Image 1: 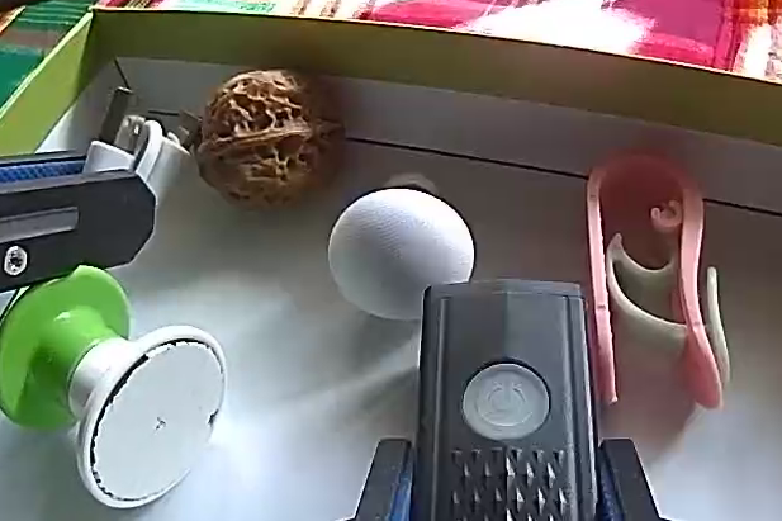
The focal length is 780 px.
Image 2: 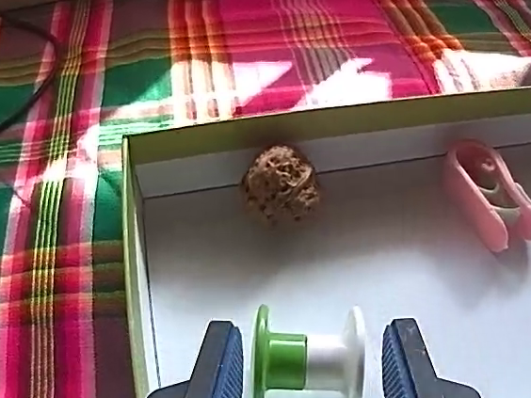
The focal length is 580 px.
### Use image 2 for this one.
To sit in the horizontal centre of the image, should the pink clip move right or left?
left

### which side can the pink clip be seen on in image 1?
right

